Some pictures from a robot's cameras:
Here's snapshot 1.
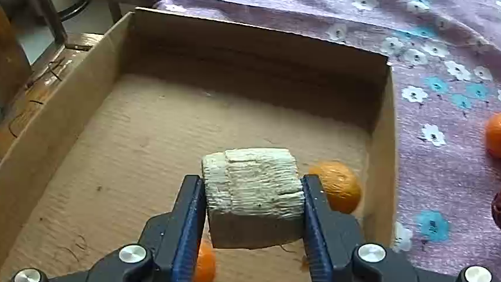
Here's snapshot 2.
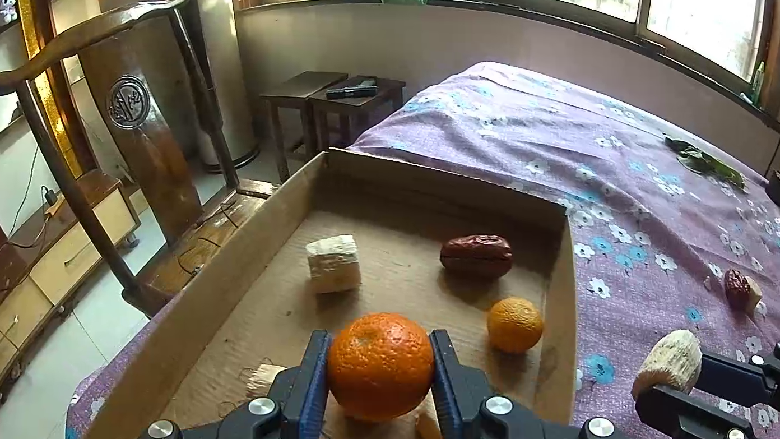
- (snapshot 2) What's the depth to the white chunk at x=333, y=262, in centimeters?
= 19.9
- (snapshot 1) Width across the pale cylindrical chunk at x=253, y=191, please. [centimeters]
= 3.0
